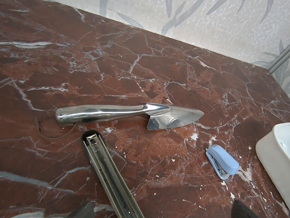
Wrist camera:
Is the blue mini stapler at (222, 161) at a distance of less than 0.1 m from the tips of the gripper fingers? no
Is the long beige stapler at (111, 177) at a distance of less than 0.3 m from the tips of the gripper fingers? yes
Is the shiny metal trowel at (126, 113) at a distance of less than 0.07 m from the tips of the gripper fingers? no
